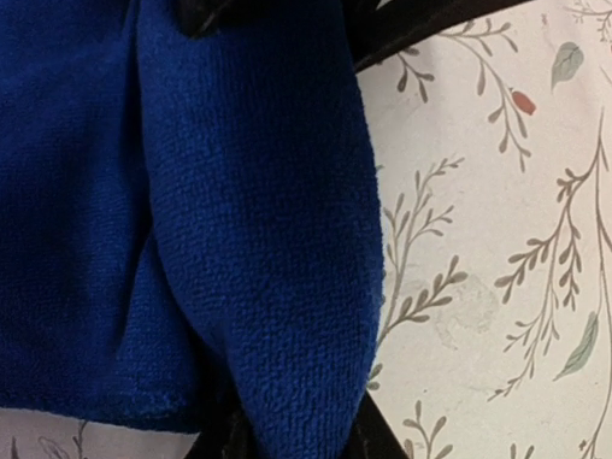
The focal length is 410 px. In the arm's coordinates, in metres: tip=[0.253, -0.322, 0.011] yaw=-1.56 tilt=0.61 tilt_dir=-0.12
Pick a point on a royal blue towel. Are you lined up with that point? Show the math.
Royal blue towel: pixel (123, 278)
Where the gripper would land if it went straight down: (296, 393)
Offset right in the picture ≈ -0.046 m
Offset up in the picture ≈ 0.028 m
Picture right, in the arm's axes = (cos(yaw), sin(yaw)) = (cos(-1.56), sin(-1.56)) = (0.011, -1.000)
Picture up, in the arm's axes = (-sin(yaw), cos(yaw)) = (1.000, 0.011)
Move = offset right * picture right + offset up * picture up = -0.046 * (0.011, -1.000) + 0.028 * (1.000, 0.011) = (0.027, 0.046) m
Target = tip + move = (0.253, -0.322) + (0.027, 0.046) = (0.280, -0.276) m
Distance to move = sqrt(0.027^2 + 0.046^2) = 0.053 m
Lined up (within 0.02 m)? 0.053 >= 0.02, so no
